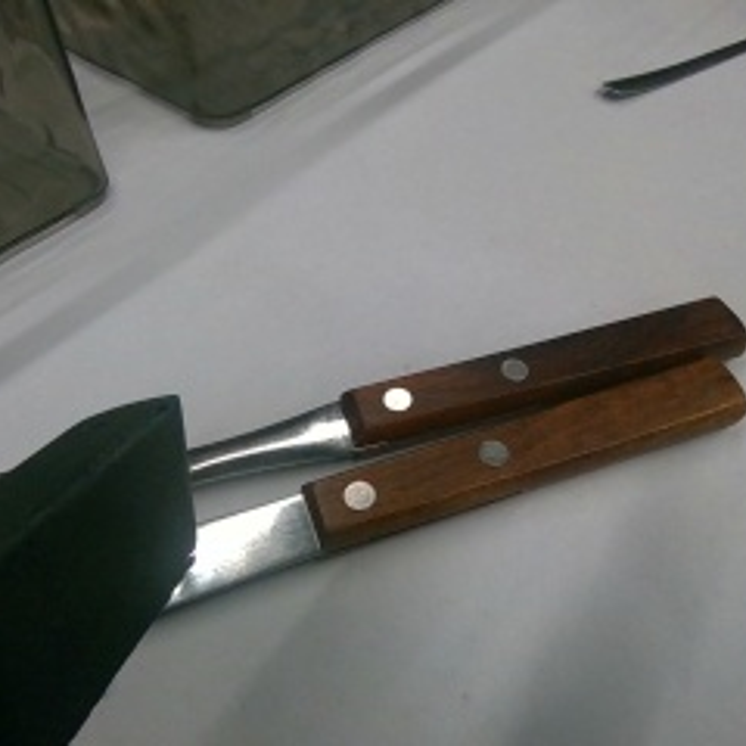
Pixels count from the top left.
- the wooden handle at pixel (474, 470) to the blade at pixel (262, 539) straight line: 4.2 cm
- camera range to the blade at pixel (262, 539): 12.5 cm
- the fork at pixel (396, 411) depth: 13.9 cm
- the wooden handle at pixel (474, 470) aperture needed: 1.3 cm
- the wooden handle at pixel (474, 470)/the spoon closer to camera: the wooden handle
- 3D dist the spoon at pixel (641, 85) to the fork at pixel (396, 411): 17.8 cm
